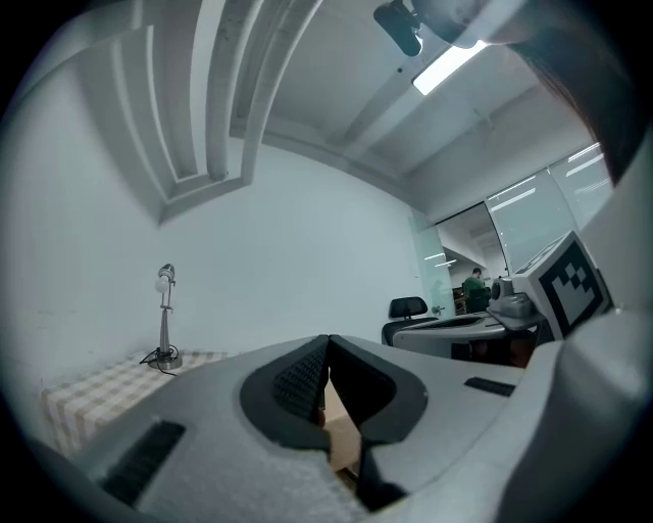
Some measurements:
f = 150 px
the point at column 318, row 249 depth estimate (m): 1.121
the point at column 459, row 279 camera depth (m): 3.975
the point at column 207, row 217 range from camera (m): 0.802
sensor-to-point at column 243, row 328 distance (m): 0.746
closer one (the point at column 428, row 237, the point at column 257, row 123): point at column 257, row 123
